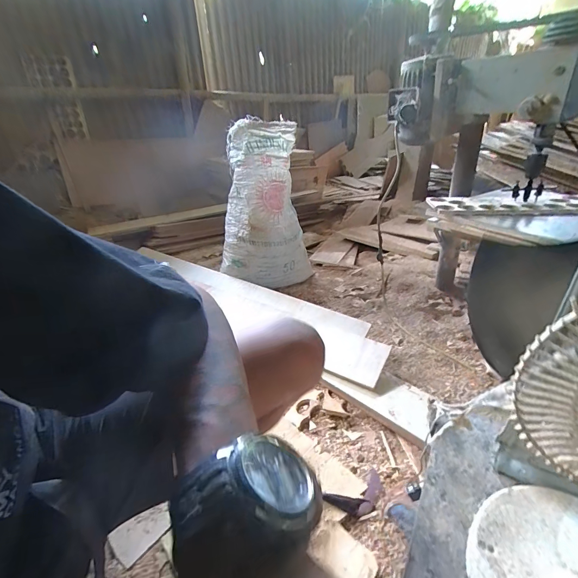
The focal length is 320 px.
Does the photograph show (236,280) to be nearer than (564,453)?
No

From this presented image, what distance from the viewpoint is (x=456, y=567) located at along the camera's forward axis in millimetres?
317

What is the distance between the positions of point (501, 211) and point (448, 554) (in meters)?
0.986

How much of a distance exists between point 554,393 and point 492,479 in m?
0.229

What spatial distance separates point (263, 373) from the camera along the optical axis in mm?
345

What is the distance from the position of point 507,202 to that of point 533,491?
1.007m

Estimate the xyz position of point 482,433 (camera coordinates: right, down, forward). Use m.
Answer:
(0.278, 0.208, 0.460)

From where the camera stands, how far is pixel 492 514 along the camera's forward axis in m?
0.338

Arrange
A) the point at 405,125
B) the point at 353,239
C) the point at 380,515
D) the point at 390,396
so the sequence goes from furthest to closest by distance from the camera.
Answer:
the point at 353,239 > the point at 405,125 > the point at 390,396 > the point at 380,515

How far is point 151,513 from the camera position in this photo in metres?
0.648

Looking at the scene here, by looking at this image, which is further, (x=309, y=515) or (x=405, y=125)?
(x=405, y=125)

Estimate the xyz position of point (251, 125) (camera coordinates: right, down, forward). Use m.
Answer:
(-0.137, -0.603, 1.179)

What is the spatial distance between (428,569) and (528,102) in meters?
1.180

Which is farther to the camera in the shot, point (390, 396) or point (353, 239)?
point (353, 239)

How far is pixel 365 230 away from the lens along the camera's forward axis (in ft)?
6.787

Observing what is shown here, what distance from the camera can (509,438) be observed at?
0.387 metres

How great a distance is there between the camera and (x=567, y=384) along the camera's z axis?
9.12 inches

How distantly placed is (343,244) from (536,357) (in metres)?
1.790

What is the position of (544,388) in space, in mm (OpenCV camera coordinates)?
(193, 75, 242)

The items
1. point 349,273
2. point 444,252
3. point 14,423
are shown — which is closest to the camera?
point 14,423

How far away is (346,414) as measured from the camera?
856 mm

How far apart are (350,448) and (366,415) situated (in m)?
0.105

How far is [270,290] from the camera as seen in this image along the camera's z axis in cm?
132.6
